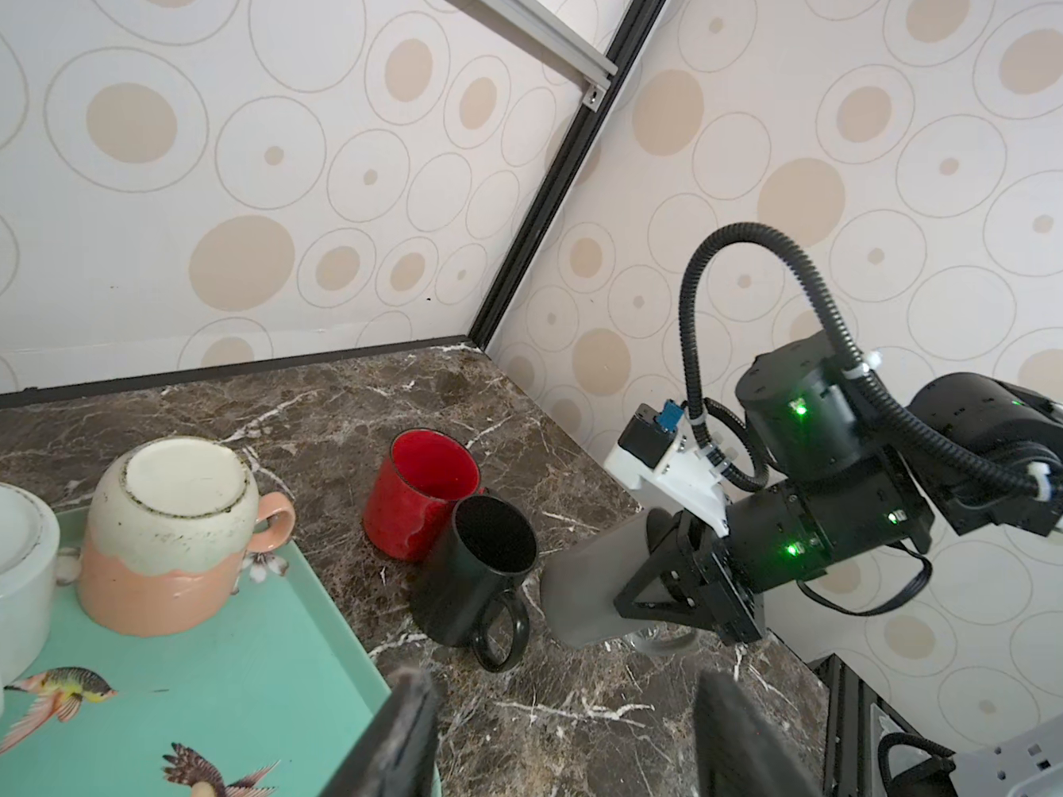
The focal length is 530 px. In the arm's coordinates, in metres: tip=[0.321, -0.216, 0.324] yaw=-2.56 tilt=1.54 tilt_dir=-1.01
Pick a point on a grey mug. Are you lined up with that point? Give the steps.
Grey mug: pixel (579, 595)
Where the gripper would land if lowered straight down: below the picture
Gap right in the picture ≈ 0.126 m
Gap up in the picture ≈ 0.238 m
Picture right, in the arm's axes = (cos(yaw), sin(yaw)) = (cos(-2.56), sin(-2.56)) = (-0.836, -0.549)
Picture up, in the arm's axes = (-sin(yaw), cos(yaw)) = (0.549, -0.836)
Move = gap right · picture right + gap up · picture up = 0.126 · (-0.836, -0.549) + 0.238 · (0.549, -0.836) = (0.025, -0.268) m
Target = tip + move = (0.321, -0.216) + (0.025, -0.268) = (0.346, -0.484) m
Distance to move = √(0.025² + (-0.268)²) = 0.269 m
Lined up (within 0.02 m)? 0.269 ≥ 0.02, so no
